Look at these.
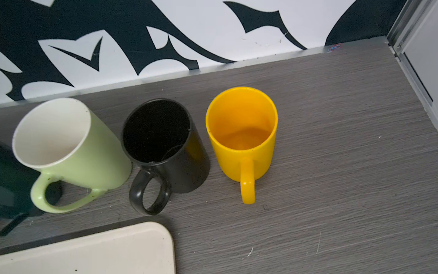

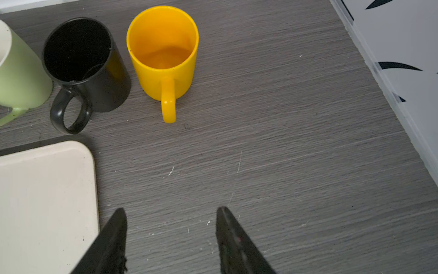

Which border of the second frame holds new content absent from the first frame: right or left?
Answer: right
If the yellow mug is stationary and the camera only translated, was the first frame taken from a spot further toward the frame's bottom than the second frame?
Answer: no
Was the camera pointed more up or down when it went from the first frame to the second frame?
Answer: down
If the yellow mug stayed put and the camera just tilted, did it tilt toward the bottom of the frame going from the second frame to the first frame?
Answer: no
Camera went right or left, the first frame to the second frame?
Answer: right
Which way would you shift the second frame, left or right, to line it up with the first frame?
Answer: right
